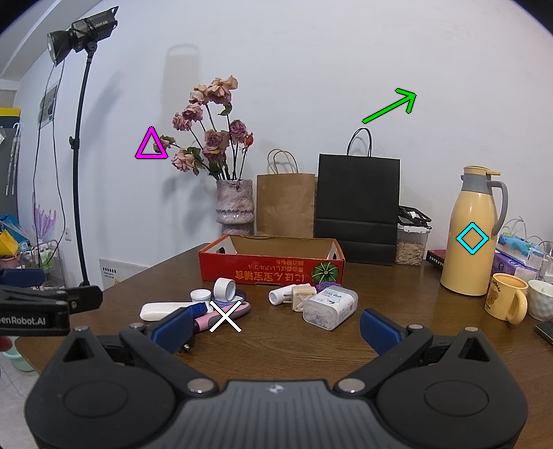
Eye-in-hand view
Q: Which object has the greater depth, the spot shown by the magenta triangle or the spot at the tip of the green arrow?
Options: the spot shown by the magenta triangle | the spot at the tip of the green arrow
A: the spot shown by the magenta triangle
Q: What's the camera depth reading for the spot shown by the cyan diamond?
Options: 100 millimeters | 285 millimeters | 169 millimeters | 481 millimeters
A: 481 millimeters
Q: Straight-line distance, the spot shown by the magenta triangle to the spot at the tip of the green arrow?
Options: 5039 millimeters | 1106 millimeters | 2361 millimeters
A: 1106 millimeters
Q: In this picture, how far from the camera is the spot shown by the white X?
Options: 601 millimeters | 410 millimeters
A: 410 millimeters
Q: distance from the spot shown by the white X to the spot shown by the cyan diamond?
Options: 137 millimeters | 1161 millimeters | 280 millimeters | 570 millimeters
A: 570 millimeters
